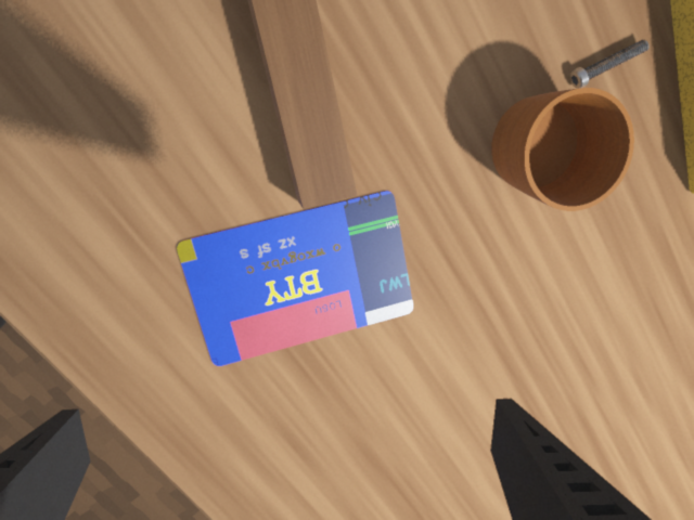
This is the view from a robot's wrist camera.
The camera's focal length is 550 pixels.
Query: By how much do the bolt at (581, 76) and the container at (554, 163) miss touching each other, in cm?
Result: 0.6
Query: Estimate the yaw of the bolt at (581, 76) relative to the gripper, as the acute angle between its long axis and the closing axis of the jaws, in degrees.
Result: 24
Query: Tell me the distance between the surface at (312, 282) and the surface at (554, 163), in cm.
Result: 11.1
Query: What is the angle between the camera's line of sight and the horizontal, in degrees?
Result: 69
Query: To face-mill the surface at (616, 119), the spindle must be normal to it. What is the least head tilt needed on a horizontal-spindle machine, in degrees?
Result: 3
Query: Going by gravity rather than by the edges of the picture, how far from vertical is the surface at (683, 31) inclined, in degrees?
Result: 0
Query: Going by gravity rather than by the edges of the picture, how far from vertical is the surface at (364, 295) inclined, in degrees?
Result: 90
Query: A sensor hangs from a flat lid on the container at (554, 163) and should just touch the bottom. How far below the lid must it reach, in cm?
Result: 2.8
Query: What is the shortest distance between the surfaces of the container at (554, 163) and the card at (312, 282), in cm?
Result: 4.3
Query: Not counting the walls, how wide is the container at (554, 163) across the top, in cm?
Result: 4.0
